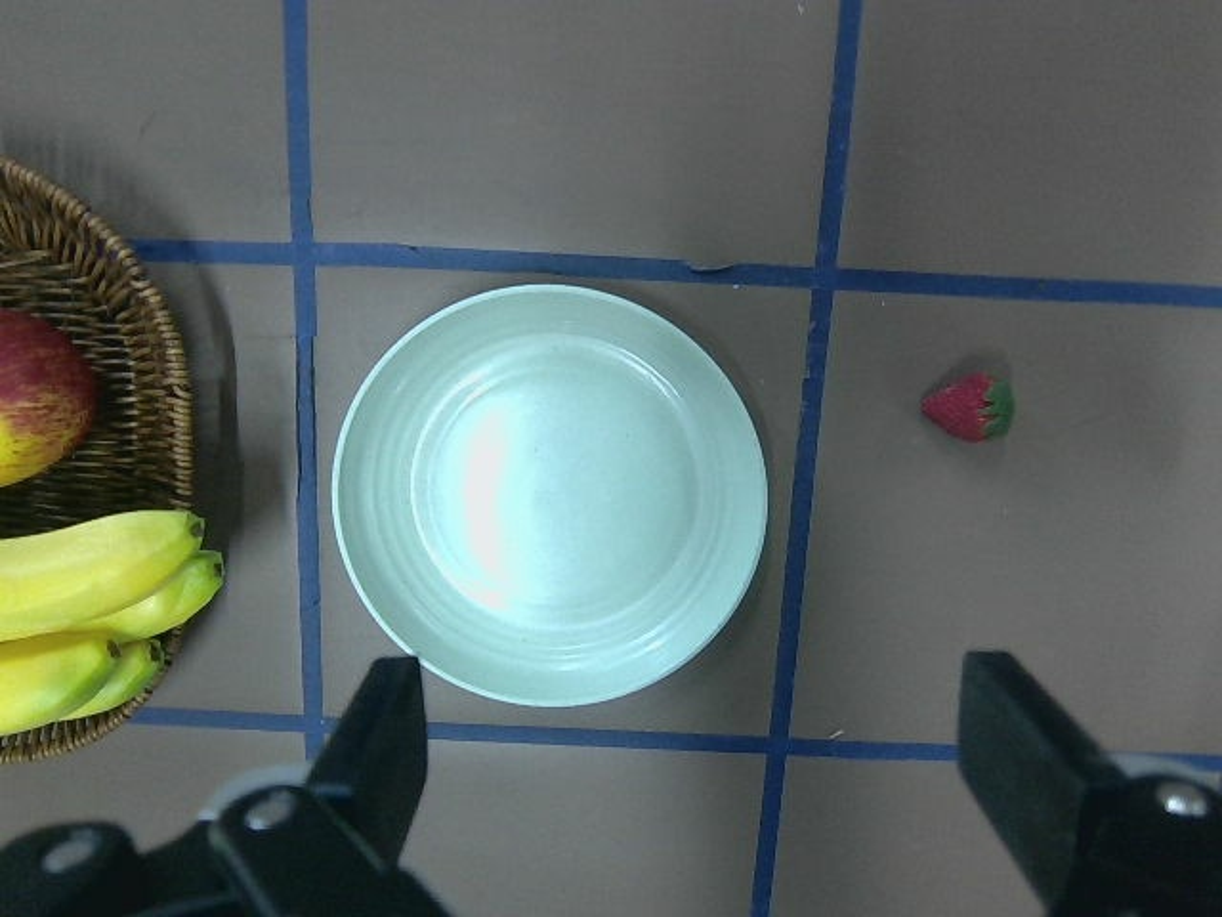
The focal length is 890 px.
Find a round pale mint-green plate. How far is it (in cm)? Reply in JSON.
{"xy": [548, 486], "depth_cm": 42.3}
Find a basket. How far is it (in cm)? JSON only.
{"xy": [69, 272], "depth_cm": 40.0}
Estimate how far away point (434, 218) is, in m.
0.404
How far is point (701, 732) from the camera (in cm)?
46.0
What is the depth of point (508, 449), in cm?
41.9
